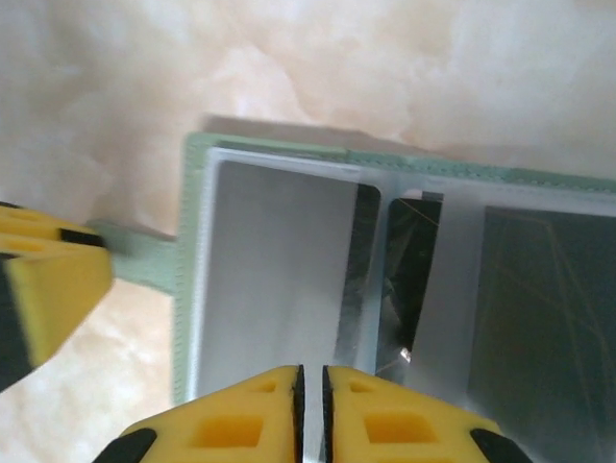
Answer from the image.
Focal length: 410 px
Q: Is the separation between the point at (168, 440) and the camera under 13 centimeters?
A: yes
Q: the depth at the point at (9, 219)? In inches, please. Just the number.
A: 5.6
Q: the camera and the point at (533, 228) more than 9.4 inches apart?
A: no
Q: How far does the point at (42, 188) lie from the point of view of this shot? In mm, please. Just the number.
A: 185
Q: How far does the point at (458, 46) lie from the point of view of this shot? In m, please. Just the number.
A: 0.107
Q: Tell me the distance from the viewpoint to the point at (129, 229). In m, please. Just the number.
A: 0.164
